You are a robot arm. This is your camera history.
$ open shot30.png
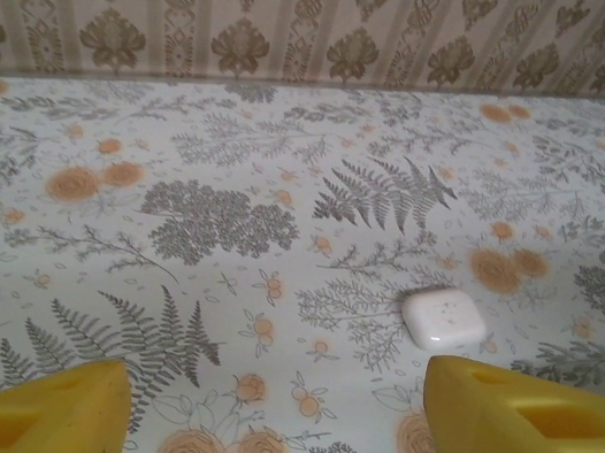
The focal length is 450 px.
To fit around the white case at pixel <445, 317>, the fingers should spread 0.056 m.
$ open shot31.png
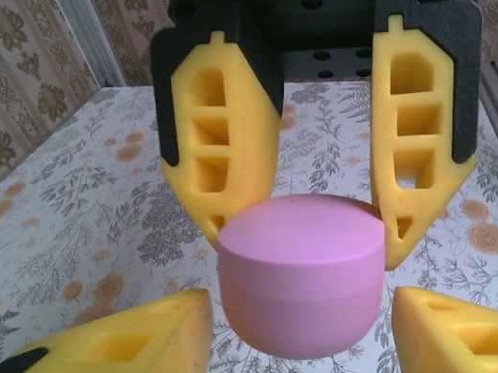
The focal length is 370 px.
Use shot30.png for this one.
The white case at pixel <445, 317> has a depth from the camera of 0.321 m.
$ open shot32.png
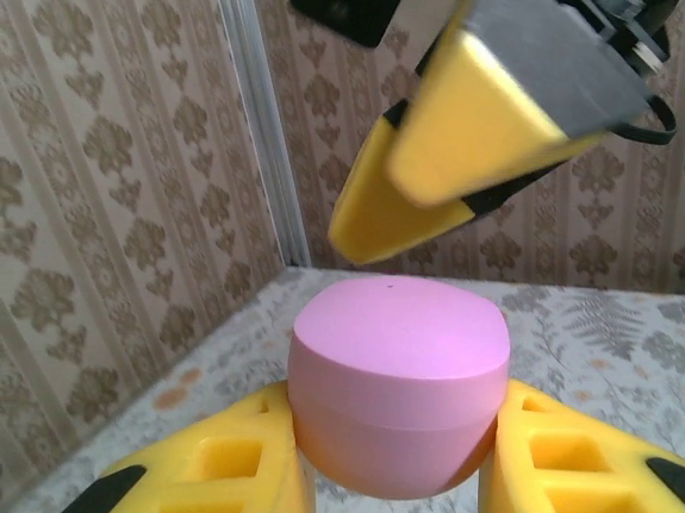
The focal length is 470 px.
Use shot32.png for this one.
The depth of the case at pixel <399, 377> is 0.066 m.
